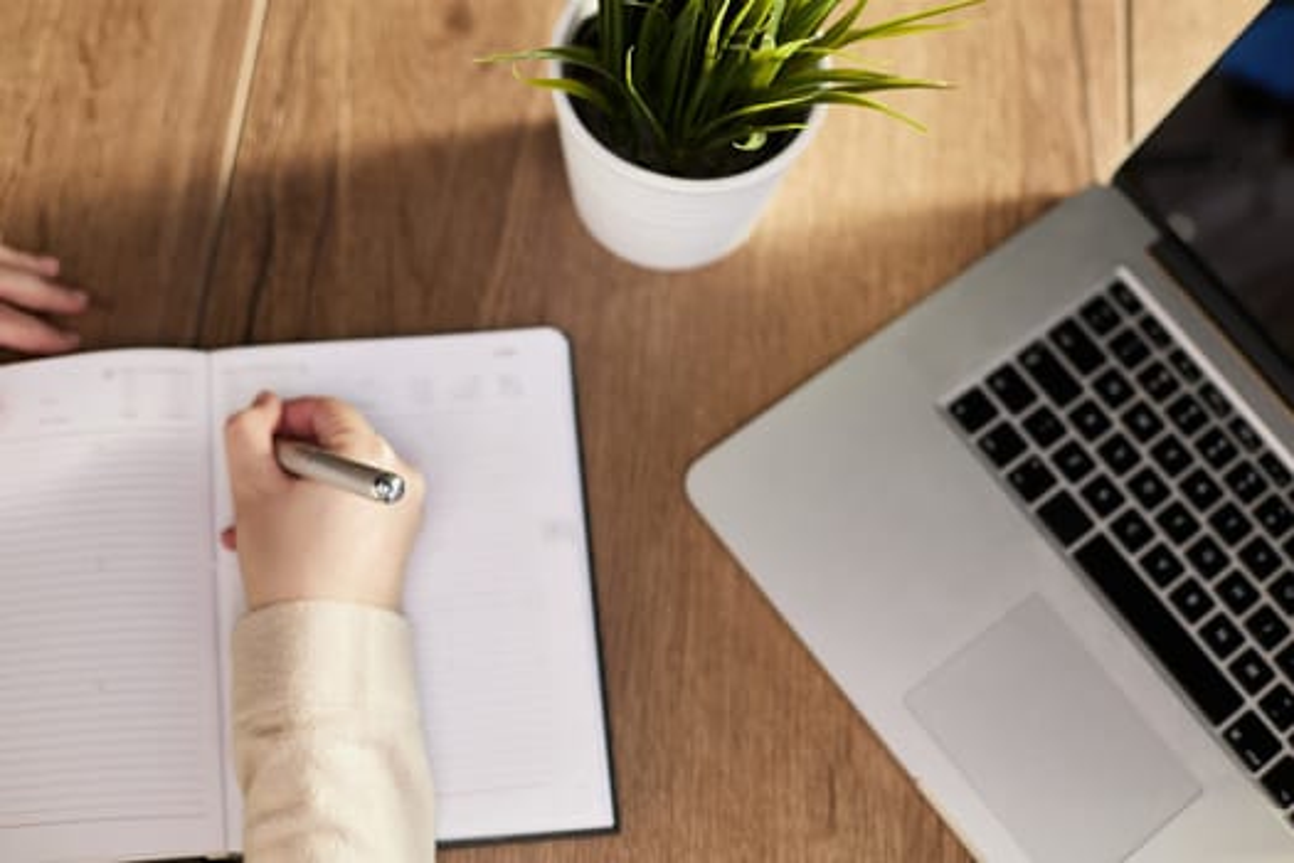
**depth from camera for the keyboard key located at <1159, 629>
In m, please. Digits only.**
0.813

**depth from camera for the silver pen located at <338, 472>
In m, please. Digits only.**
0.785

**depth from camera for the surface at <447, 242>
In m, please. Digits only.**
0.858

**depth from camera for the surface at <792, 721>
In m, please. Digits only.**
0.814

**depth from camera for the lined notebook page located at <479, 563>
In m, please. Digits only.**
0.815

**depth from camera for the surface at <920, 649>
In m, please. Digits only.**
0.816

